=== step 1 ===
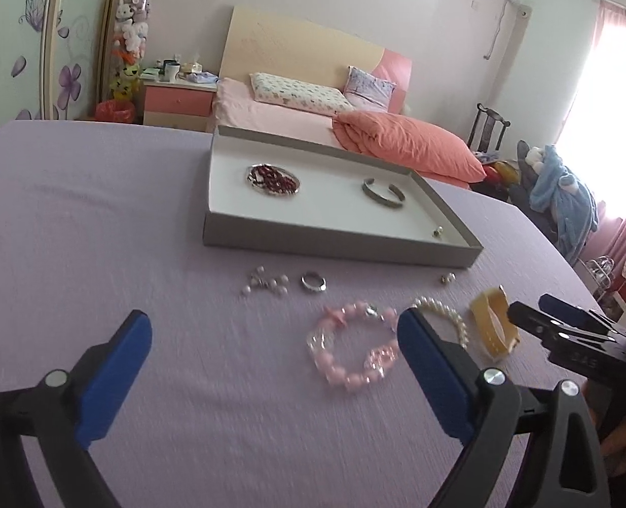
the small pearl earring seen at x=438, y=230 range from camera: 40.4cm
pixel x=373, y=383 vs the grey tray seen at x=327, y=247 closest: Pixel x=373, y=383
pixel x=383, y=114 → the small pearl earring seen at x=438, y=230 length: 123.5cm
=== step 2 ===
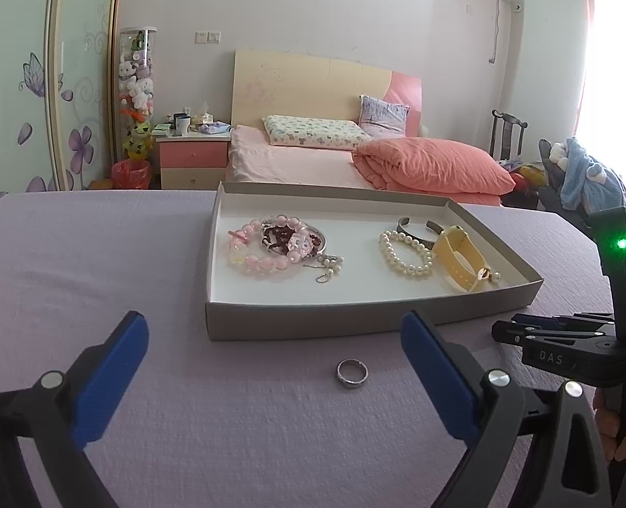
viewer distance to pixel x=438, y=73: 219.8cm
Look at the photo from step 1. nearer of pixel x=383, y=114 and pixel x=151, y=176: Pixel x=151, y=176
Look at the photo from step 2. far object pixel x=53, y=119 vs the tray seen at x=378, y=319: Pixel x=53, y=119
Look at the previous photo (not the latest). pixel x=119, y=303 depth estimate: 18.0cm
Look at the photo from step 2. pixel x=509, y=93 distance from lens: 235.6cm
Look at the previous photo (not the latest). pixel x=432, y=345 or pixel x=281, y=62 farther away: Pixel x=281, y=62
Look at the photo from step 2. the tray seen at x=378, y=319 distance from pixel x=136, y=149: 204.1cm
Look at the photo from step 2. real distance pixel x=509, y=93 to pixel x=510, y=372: 327.8cm
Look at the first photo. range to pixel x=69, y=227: 20.5cm
